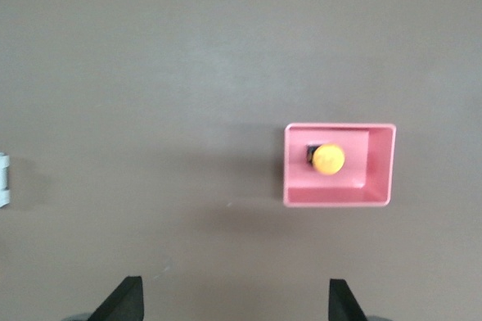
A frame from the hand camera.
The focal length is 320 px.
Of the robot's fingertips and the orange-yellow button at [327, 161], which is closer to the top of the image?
the orange-yellow button at [327, 161]
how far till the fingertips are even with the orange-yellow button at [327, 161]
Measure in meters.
0.239 meters
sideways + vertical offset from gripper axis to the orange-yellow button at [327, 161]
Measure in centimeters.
9.8 centimeters to the right and 4.5 centimeters up
